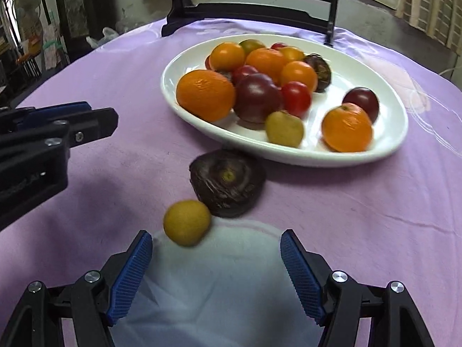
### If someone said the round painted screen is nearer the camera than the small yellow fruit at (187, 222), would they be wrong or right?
wrong

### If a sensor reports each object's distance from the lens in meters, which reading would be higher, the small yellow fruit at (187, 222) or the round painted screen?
the round painted screen

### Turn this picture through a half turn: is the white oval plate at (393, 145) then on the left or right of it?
left

